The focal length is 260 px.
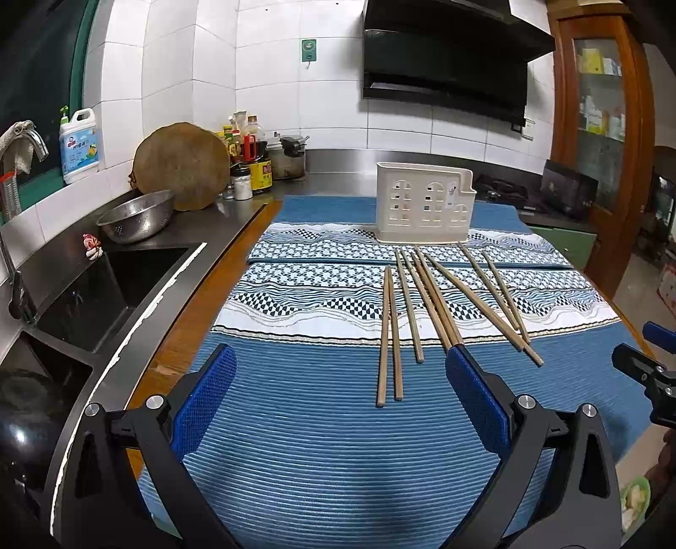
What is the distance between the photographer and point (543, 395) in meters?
0.19

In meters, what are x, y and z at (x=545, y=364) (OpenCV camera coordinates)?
(0.247, 0.110, 0.228)

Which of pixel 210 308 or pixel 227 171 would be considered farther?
pixel 227 171

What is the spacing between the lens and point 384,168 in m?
0.41

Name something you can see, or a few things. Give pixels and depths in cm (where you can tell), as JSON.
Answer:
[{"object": "steel colander", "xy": [137, 220], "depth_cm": 52.1}, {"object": "round wooden board", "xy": [182, 165], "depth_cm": 66.6}, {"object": "sink", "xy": [106, 287]}, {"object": "cream plastic utensil holder", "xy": [425, 203], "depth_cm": 43.8}, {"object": "blue patterned mat", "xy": [321, 422], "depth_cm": 19.8}]

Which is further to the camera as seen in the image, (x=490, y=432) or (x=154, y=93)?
(x=154, y=93)

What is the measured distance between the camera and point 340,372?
24.6cm

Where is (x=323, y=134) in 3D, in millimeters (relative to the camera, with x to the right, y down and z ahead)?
(-84, -675, 1145)

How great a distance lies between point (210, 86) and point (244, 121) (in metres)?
0.33

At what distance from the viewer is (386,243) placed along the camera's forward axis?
0.48 meters

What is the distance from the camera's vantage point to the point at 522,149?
112.1 cm

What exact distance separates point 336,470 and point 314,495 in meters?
0.03

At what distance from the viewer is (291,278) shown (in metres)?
0.39

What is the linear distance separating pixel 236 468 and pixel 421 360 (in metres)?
0.20

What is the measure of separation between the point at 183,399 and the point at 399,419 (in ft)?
0.62

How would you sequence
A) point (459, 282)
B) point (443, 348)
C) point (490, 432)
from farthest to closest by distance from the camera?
point (459, 282)
point (443, 348)
point (490, 432)

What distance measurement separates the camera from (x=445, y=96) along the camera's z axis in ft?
3.19

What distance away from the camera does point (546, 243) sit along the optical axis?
48.8 cm
